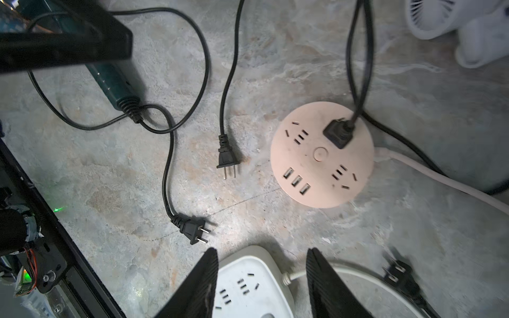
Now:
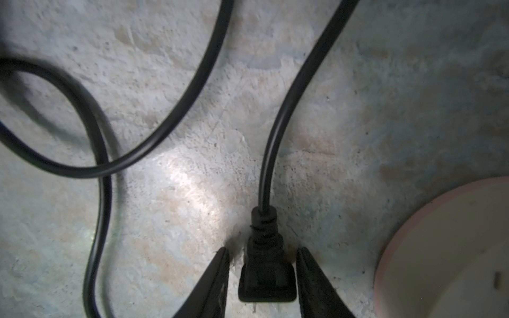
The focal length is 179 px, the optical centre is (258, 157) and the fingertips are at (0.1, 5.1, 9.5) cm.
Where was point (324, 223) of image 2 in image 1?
[248, 141]
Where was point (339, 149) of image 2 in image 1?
[248, 112]
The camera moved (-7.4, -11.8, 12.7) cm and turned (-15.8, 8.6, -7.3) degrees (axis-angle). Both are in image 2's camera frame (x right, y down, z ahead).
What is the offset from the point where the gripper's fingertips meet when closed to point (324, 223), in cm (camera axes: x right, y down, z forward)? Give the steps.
In image 1: (248, 141)
Lens distortion: small
With the camera's turn undone = (248, 141) rotated by (15.8, -8.6, 7.3) degrees = (225, 85)
Disparity in y = 85 - 223 = -138 px
Pixels from centre = 85 - 157 = -72 px
Depth = (focal length * move down - pixels from centre * move ahead) / disparity = (179 * (-11.8) - (-72) * 12.7) / (-138) = (-2112.2 - (-914.4)) / (-138) = -1197.8 / (-138) = 8.7 cm
Right of the camera ≈ 3.2 cm
Down from the camera ≈ 3.0 cm
Offset = (right, down, depth) - fingertips = (3.2, 3.0, 8.7) - (0.1, 5.1, 9.5) = (3.1, -2.1, -0.8) cm
Between the fingers? no
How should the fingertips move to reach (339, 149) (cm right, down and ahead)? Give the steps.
In image 1: (248, 112)
Lens distortion: small
With the camera's turn undone = (248, 112) rotated by (15.8, -8.6, 7.3) degrees = (228, 50)
Disparity in x = 228 - 339 = -111 px
Pixels from centre = 228 - 258 = -30 px
Depth = (focal length * move right - pixels from centre * move ahead) / disparity = (179 * (-7.4) - (-30) * 12.7) / (-111) = (-1324.6 - (-381)) / (-111) = -943.6 / (-111) = 8.5 cm
Right of the camera = (x - centre x) * depth / focal length = (339 - 258) * 8.5 / 179 = 3.8 cm
Down from the camera = (y - centre y) * depth / focal length = (149 - 157) * 8.5 / 179 = -0.4 cm
Offset = (right, down, depth) - fingertips = (3.8, -0.4, 8.5) - (0.1, 5.1, 9.5) = (3.7, -5.5, -1.0) cm
Between the fingers? no
